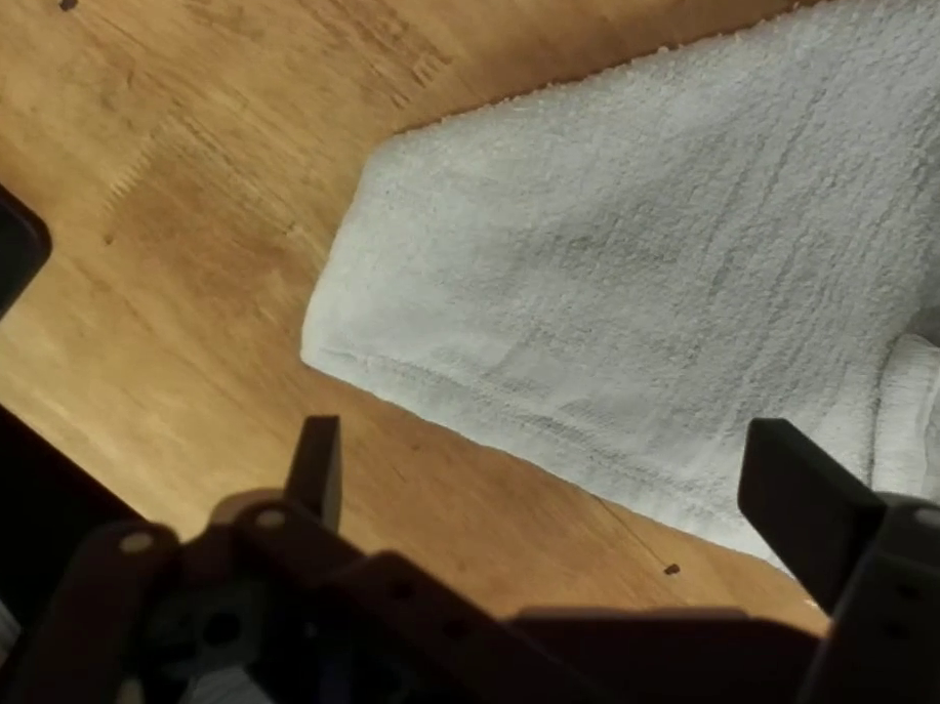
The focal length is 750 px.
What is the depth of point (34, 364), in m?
0.293
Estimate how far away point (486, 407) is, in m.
0.277
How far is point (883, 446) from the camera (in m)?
0.260
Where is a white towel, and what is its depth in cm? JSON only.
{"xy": [648, 251], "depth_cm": 25.1}
